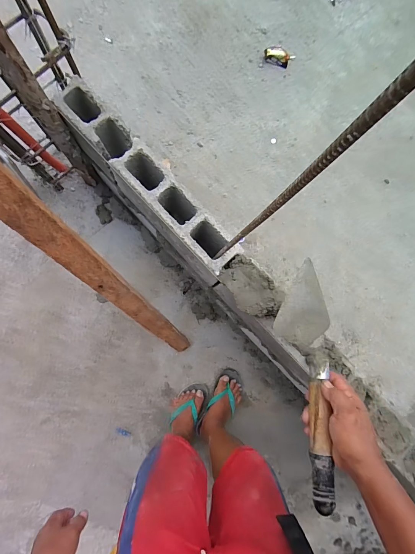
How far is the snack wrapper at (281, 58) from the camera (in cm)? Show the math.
Edge pixels: (265, 48), (294, 59)
Actual span ~ 13.0 cm
Span in the image = sqrt((294 - 265)**2 + (59 - 48)**2) = 31 px
Focal length ~ 300 px
Distance from the camera = focal length * actual span / span in the image = 300 * 13.0 / 31 = 125.8 cm
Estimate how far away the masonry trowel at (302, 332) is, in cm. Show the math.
Edge pixels: (286, 294), (335, 509)
Actual span ~ 34.5 cm
Span in the image = sqrt((335 - 286)**2 + (509 - 294)**2) = 221 px
Distance from the camera = focal length * actual span / span in the image = 300 * 34.5 / 221 = 46.8 cm
